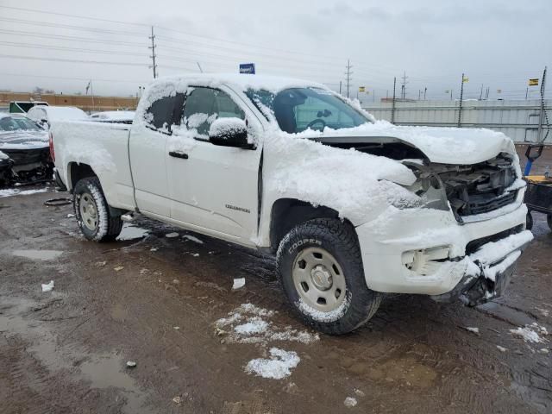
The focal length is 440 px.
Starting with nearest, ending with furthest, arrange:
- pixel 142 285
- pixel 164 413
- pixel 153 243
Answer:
1. pixel 164 413
2. pixel 142 285
3. pixel 153 243

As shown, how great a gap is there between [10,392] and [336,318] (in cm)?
219

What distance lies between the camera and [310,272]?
342 centimetres

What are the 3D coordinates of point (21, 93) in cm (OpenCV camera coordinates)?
(-2890, -1286, 5041)

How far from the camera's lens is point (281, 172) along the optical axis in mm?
3490

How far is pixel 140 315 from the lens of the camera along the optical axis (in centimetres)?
380

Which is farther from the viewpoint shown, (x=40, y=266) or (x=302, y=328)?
(x=40, y=266)

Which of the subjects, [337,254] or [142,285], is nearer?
[337,254]

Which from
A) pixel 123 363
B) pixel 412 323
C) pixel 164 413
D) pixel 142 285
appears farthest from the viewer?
pixel 142 285

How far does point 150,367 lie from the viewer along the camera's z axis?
3.03 metres

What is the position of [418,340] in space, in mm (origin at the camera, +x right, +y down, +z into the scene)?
(1080, 1009, 3365)

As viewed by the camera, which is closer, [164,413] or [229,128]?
[164,413]

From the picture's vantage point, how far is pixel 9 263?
509 centimetres

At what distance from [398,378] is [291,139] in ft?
6.14

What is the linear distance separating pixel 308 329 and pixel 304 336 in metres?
0.11

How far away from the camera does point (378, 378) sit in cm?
290

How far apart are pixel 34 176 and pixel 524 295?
10217 millimetres

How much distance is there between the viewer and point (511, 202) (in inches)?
142

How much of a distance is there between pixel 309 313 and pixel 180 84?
2.69 metres

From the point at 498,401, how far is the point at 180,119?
3.56 meters

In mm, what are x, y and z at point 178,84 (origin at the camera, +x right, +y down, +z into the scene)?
(-1004, -1263, 4602)

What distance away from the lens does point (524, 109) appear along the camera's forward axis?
1554cm

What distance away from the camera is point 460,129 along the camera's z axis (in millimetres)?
3631
